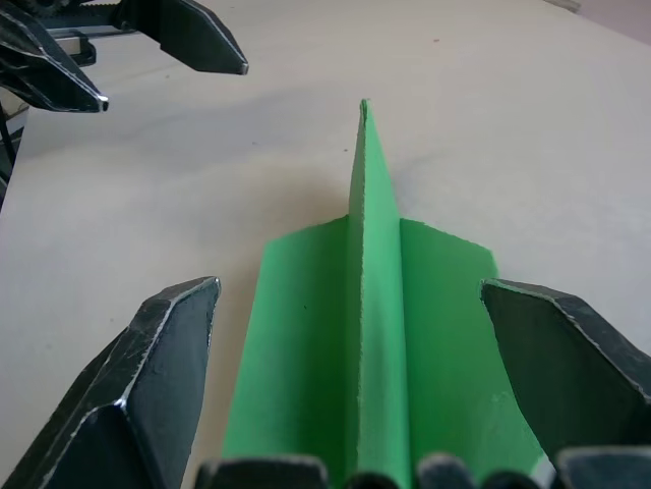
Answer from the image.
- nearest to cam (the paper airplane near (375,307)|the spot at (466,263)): The paper airplane near (375,307).
